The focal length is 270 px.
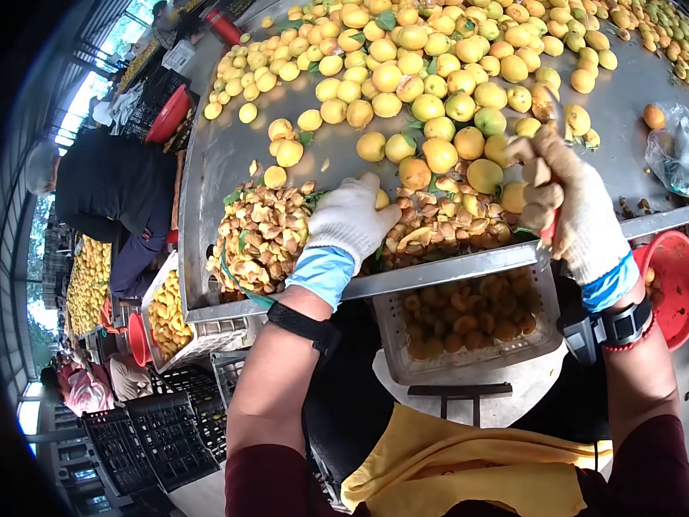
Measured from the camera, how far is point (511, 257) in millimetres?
263

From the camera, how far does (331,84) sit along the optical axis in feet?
1.435

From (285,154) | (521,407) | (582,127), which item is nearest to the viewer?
(582,127)

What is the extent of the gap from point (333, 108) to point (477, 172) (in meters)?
0.281

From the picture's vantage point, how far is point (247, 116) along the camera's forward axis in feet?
1.825

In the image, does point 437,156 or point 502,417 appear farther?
point 502,417

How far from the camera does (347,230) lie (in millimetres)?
292

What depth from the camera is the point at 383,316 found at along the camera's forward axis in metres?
0.511

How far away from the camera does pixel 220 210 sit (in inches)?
22.83

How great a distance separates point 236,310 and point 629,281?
550 mm

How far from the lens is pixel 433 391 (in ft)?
2.275

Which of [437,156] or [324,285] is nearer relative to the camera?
[324,285]

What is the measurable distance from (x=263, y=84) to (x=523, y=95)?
1.914ft

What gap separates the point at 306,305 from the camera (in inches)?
10.66

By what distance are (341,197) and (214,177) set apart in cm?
46.7

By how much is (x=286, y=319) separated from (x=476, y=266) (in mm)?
222

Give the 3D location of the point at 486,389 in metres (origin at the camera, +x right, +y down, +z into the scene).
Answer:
(0.402, 0.392, 0.631)

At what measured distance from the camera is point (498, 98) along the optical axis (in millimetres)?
306

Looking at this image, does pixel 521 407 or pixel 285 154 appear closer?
pixel 285 154

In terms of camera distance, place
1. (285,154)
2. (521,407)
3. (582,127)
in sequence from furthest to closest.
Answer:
(521,407) > (285,154) > (582,127)

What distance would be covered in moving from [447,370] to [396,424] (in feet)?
0.550

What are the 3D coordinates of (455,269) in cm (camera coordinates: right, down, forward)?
(12.9, 1.3, 29.3)

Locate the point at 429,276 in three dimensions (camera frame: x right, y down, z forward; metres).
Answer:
(0.101, 0.021, 0.306)
